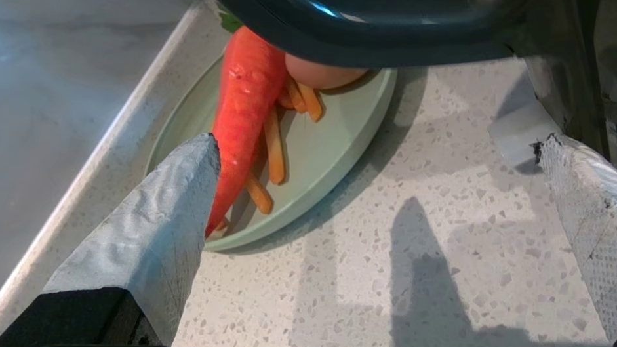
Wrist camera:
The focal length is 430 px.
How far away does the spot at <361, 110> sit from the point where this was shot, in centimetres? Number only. 24.7
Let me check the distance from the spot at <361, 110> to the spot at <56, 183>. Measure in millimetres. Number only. 246
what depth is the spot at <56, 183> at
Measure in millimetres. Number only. 341
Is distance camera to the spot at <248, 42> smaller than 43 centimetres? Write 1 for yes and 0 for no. 1
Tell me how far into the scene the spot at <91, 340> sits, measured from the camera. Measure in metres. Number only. 0.069
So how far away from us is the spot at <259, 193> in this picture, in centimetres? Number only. 25.2
